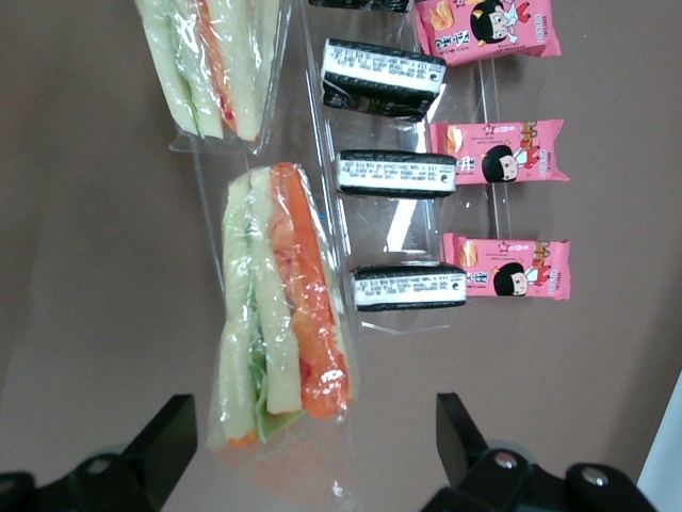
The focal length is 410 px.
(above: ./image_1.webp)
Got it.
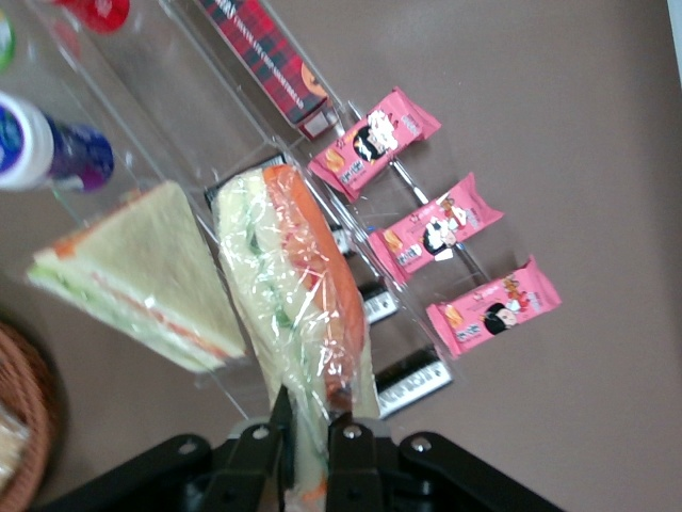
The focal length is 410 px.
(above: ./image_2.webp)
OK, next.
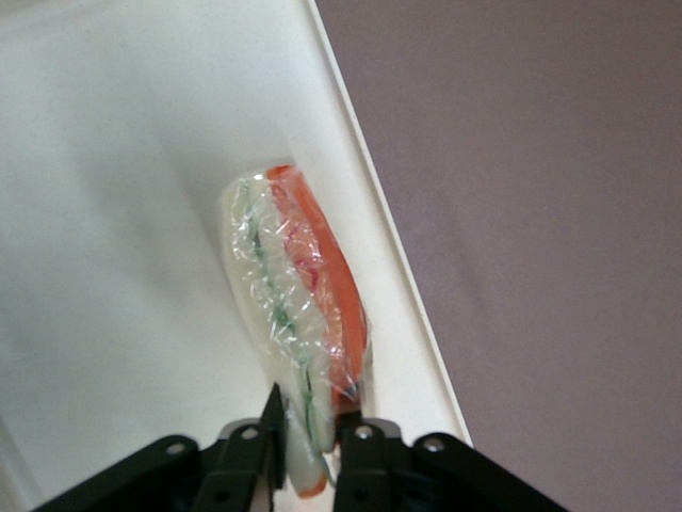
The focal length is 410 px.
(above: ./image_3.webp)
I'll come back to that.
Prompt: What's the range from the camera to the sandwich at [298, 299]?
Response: about 14.3 cm

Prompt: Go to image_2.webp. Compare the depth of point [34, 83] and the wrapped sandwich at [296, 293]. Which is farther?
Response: point [34, 83]

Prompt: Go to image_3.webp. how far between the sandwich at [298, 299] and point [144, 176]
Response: about 13.1 cm

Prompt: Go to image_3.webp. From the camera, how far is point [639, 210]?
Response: about 23.6 cm

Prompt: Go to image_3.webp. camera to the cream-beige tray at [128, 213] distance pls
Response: about 22.0 cm

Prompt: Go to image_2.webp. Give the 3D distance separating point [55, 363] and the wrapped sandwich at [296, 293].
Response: about 49.2 cm

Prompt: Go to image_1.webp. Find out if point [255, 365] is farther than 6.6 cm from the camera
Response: yes

